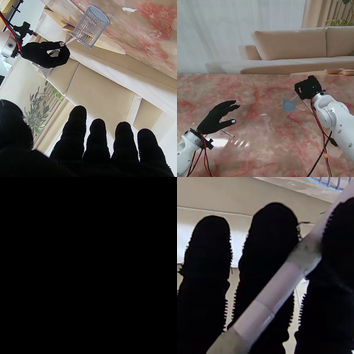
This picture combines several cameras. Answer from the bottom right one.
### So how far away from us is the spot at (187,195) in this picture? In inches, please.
15.4

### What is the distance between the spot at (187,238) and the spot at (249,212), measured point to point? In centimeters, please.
10.8

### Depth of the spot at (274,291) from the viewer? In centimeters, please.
9.6

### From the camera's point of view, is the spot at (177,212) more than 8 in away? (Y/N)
Y

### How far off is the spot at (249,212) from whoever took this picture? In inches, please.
17.0

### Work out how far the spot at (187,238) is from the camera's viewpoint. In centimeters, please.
38.4

